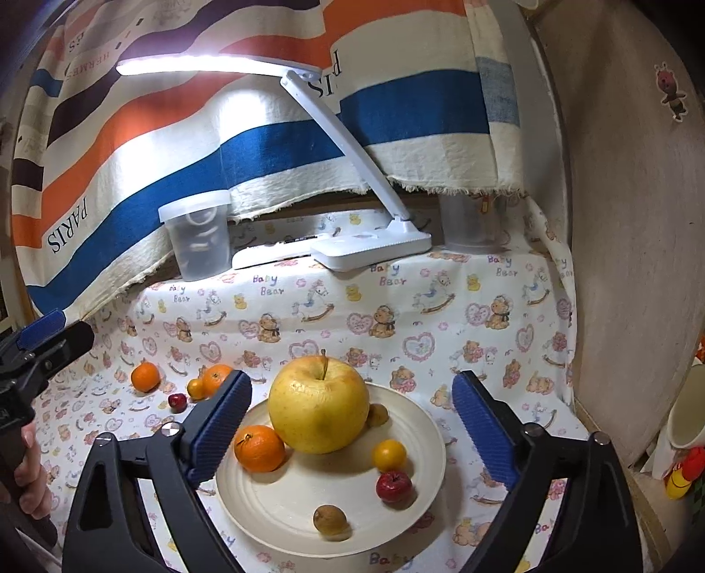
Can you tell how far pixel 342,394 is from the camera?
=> 20.0 centimetres
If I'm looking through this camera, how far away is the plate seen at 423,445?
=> 20.6 centimetres
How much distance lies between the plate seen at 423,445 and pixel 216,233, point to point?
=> 33.4 centimetres
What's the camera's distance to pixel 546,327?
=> 26.8 centimetres
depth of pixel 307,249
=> 33.5 centimetres
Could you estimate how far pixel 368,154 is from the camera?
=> 27.0 centimetres
